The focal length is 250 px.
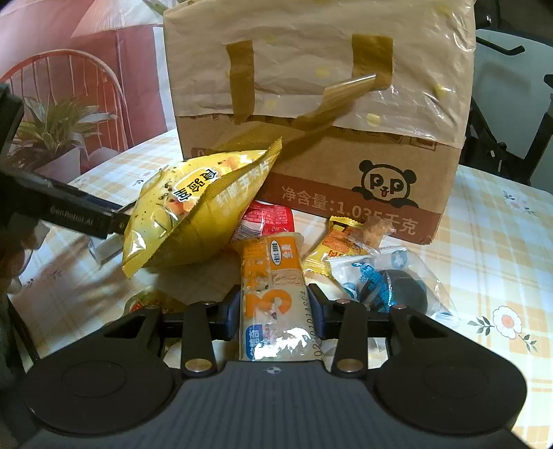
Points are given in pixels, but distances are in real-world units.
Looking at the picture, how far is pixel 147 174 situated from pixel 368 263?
0.348 meters

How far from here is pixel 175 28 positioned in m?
0.192

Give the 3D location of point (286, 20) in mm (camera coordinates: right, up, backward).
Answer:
(9, 154, -147)

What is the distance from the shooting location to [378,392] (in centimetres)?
4.5

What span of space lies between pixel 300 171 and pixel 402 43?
0.139 m

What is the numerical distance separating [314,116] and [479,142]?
1126 mm

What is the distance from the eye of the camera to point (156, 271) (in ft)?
0.643

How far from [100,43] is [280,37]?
526mm

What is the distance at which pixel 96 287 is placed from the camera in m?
0.181

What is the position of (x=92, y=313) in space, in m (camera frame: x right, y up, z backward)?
(-0.143, -0.068, -0.158)

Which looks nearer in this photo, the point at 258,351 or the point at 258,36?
the point at 258,351

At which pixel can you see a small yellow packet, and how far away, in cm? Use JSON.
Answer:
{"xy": [332, 249], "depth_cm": 18.8}

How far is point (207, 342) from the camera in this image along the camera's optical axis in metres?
0.067

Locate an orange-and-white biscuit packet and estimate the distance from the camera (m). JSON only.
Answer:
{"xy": [273, 297], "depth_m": 0.115}

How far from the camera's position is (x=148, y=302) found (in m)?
0.167

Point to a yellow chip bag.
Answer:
(194, 214)

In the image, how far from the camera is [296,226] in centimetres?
23.2

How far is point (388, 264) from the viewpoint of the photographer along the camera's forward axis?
16.9 cm

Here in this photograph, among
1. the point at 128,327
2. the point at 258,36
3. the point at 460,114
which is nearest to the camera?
the point at 128,327

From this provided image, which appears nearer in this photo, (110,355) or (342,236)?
(110,355)
